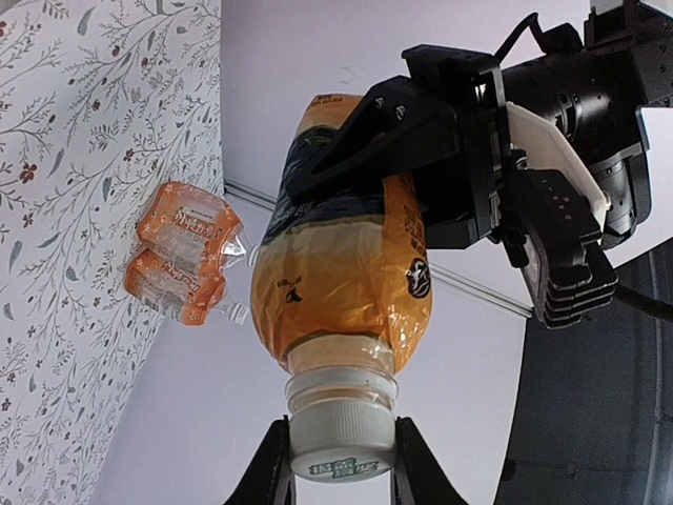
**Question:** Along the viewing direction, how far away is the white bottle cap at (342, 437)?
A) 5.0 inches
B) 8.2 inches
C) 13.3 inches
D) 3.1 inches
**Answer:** D

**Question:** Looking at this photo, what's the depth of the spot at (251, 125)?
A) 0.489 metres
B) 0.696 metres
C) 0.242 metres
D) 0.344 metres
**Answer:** B

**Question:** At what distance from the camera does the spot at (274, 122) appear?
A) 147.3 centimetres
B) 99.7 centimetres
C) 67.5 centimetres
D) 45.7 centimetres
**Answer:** C

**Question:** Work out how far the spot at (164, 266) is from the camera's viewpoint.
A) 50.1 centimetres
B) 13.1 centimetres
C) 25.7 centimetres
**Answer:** A

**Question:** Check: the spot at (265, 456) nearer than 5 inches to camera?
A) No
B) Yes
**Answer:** B

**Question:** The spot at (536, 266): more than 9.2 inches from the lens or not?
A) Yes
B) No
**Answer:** B

